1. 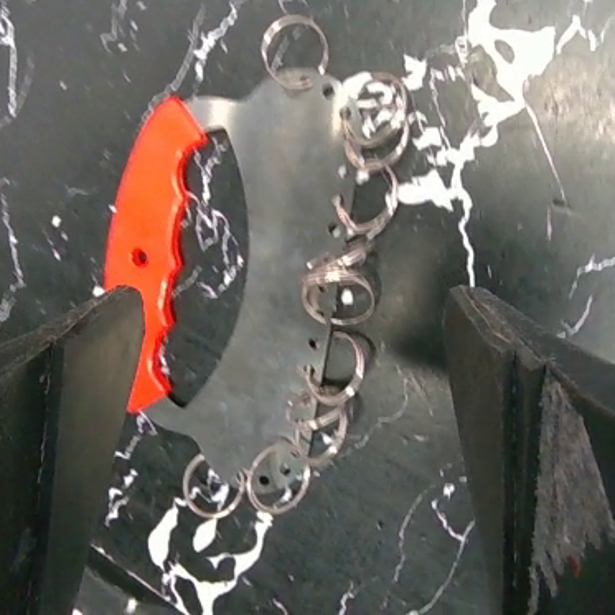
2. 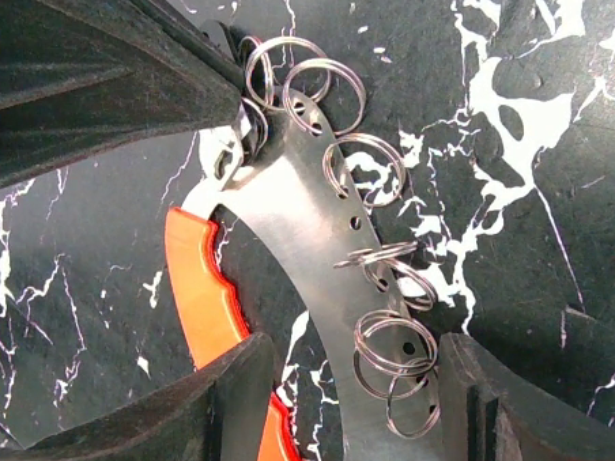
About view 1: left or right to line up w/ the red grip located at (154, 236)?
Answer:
left
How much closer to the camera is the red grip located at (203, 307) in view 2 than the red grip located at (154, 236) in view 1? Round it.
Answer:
2 inches
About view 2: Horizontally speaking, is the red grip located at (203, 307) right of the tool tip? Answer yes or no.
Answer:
no
